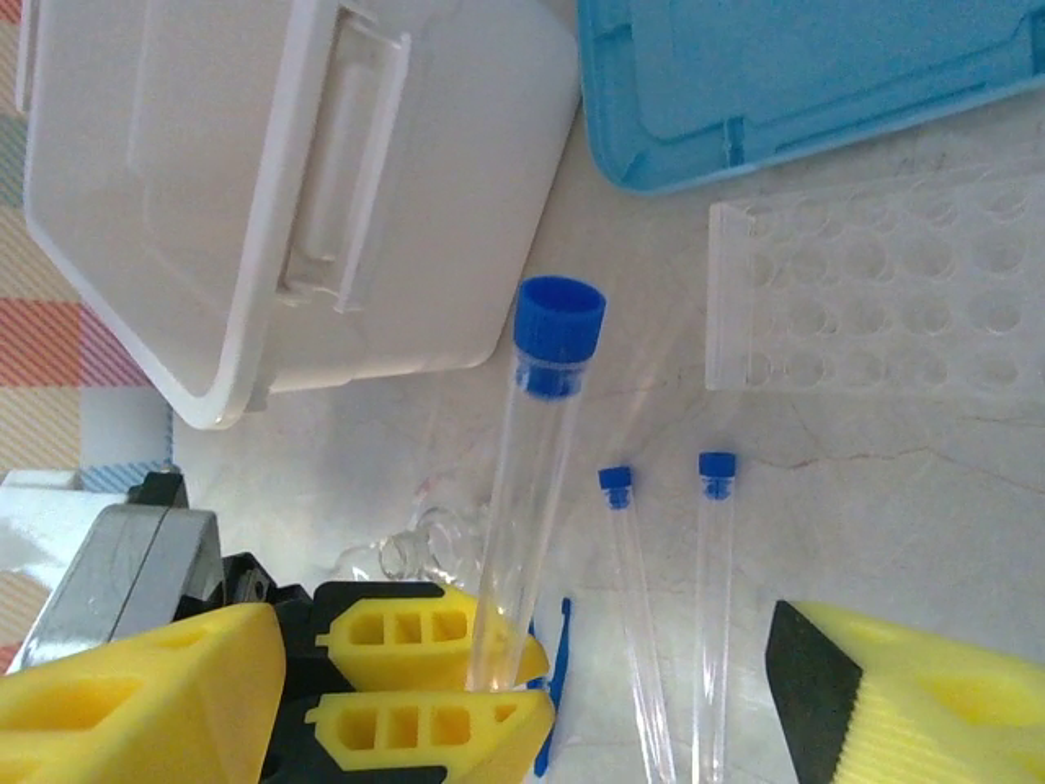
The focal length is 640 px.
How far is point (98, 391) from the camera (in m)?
0.69
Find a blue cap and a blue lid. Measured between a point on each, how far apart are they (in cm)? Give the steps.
Blue cap: at (614, 481), depth: about 31.8 cm
Blue lid: at (706, 90), depth: about 28.8 cm
Gap in the image plane: about 18.4 cm
Depth gap = 31.8 - 28.8 = 3.0 cm
Distance = sqrt(gap in the image plane^2 + depth gap^2) = sqrt(18.4^2 + 3.0^2) = 18.6 cm
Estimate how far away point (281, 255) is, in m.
0.23
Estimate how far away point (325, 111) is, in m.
0.22
